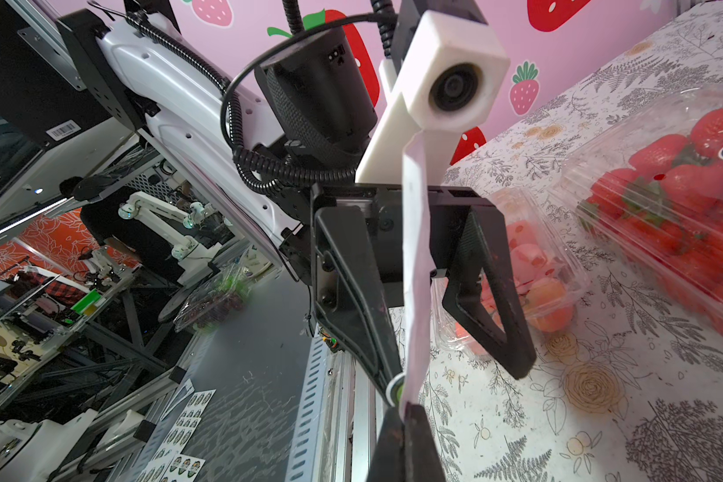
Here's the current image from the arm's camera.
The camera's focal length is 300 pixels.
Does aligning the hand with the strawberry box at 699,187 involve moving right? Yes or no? Yes
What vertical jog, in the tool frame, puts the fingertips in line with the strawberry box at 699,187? 3.3 cm up
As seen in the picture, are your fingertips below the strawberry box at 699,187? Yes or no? Yes
